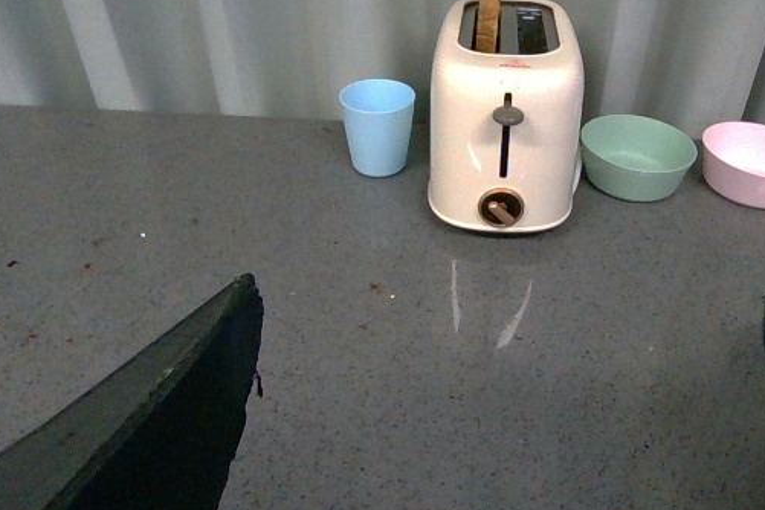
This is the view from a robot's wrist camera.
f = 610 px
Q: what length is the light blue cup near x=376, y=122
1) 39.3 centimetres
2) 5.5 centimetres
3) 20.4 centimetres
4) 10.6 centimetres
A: 4
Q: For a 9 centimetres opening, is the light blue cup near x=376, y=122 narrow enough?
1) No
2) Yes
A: 2
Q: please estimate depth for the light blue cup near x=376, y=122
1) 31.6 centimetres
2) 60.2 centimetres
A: 2
